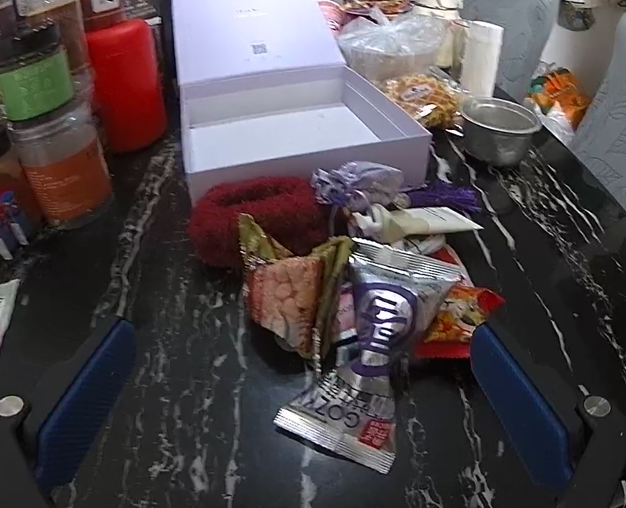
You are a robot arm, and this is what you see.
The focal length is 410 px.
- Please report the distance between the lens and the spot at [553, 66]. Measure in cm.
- 177.9 cm.
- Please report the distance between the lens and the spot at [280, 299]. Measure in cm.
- 22.7 cm.
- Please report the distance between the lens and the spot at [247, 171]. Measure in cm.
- 31.4 cm.
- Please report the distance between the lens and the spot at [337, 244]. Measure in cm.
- 22.1 cm.
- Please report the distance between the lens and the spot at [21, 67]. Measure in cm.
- 24.0 cm.
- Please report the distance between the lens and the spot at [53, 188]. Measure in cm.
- 30.6 cm.
